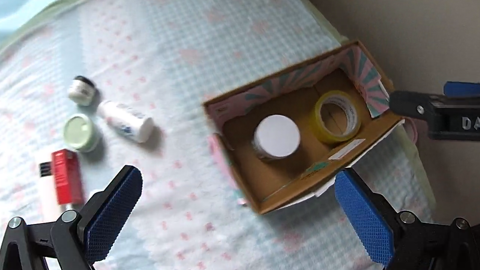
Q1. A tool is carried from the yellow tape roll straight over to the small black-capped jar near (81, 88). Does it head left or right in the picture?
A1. left

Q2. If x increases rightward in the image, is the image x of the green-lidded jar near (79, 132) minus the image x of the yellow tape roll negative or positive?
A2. negative

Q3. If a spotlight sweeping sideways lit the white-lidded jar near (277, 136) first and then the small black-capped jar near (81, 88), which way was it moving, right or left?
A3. left

